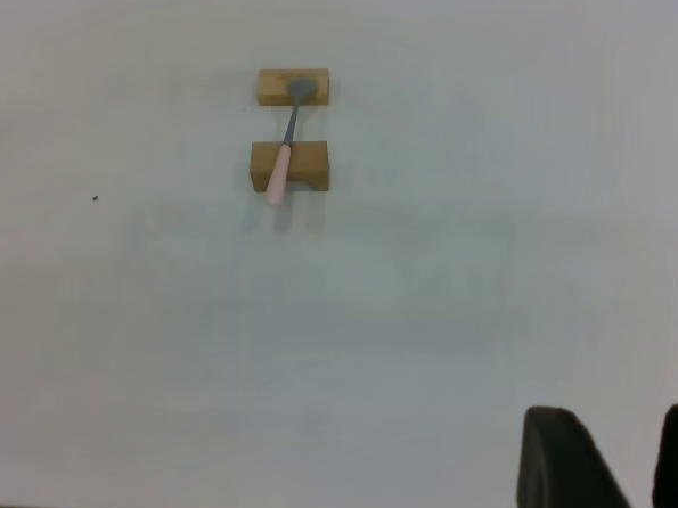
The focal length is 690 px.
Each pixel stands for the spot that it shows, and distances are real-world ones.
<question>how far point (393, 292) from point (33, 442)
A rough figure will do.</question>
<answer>About 0.27m</answer>
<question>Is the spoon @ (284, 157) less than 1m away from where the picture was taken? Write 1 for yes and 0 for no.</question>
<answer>1</answer>
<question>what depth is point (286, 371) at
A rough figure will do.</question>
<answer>About 0.49m</answer>
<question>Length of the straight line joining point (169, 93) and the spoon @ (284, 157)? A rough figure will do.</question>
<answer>About 0.14m</answer>
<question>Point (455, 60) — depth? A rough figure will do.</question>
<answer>About 0.63m</answer>
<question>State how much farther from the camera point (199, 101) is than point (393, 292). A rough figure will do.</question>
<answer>About 0.09m</answer>
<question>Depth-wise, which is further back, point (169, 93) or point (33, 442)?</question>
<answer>Point (169, 93)</answer>
